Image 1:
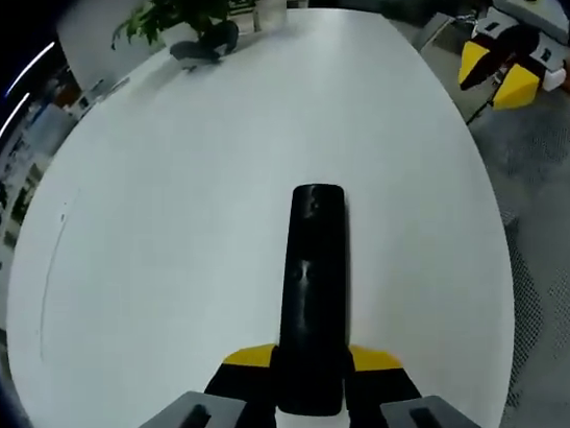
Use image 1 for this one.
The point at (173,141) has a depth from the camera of 10.1 in.
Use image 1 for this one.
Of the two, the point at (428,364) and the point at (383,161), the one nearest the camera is the point at (428,364).
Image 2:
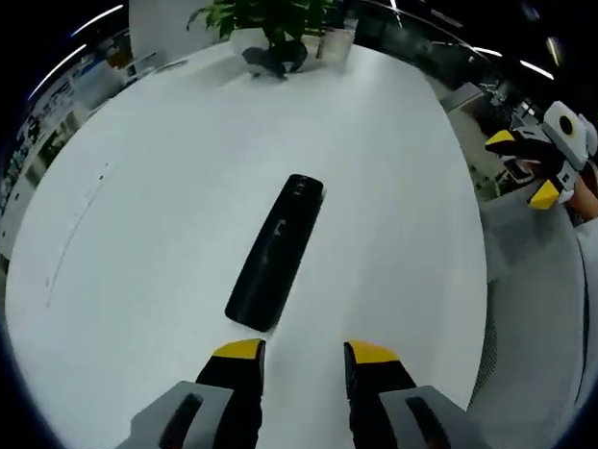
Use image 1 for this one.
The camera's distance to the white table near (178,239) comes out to 7.2 in.
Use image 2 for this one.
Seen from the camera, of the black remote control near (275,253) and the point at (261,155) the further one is the point at (261,155).
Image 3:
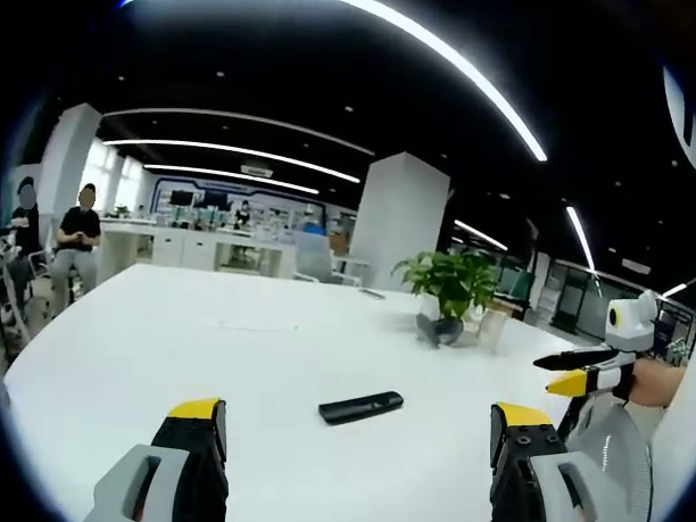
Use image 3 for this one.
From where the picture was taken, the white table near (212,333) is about 18.2 in away.
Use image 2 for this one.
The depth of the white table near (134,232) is 7.2 in.
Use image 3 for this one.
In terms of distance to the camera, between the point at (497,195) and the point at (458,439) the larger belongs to the point at (497,195).
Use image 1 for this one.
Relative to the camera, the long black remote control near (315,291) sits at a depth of 4.7 in.
